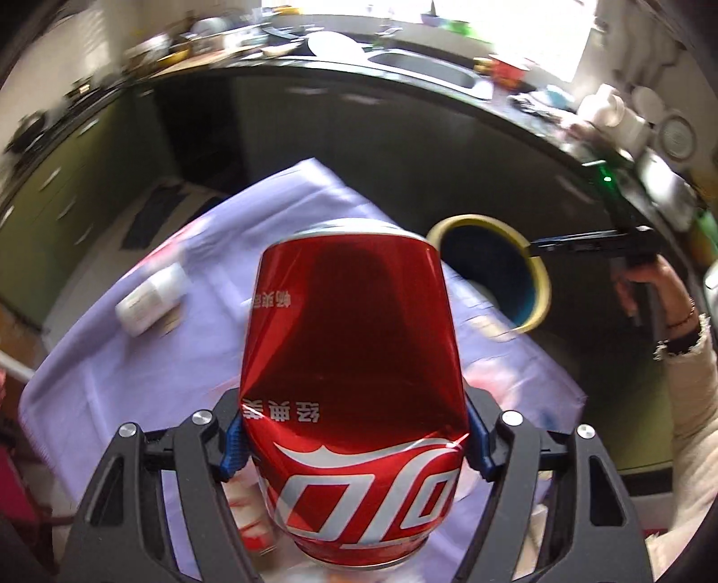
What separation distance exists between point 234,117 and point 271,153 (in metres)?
0.223

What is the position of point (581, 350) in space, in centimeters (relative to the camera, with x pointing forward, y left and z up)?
(99.4, -109.3, -27.0)

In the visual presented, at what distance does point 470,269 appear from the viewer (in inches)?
22.08

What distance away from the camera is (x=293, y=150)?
86.9cm

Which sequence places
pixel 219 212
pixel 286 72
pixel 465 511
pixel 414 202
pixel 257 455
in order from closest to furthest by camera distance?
pixel 257 455
pixel 465 511
pixel 219 212
pixel 286 72
pixel 414 202

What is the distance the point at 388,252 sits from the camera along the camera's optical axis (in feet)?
0.259

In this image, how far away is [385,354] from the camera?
78 millimetres

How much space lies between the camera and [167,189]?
137.8cm

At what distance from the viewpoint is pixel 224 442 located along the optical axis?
2.65 inches

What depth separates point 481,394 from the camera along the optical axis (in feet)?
0.295

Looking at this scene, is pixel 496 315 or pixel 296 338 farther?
pixel 496 315

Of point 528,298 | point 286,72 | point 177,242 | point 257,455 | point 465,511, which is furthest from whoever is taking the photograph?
point 286,72

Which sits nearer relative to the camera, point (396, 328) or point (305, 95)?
point (396, 328)

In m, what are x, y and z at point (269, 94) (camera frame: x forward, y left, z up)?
(0.688, 0.283, 0.646)

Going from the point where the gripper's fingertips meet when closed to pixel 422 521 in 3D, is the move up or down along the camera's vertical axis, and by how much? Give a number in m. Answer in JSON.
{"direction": "down", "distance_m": 0.034}

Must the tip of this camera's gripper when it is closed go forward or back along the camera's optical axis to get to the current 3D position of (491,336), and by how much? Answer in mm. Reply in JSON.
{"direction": "forward", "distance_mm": 179}

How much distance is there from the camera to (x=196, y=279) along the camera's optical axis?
0.305 metres

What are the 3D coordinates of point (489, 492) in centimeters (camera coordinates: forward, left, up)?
(21.8, -14.4, -21.7)

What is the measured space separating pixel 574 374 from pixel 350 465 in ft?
4.728

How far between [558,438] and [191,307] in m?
0.355

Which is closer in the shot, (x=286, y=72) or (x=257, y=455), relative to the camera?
(x=257, y=455)

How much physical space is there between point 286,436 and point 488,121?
0.723 meters

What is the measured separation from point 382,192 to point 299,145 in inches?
13.23

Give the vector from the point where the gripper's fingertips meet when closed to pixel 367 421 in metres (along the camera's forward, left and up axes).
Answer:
(-0.055, -0.003, -0.003)

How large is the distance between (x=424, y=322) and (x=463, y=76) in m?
1.082

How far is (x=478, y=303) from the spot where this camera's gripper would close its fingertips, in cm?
25.5

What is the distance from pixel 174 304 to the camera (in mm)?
270
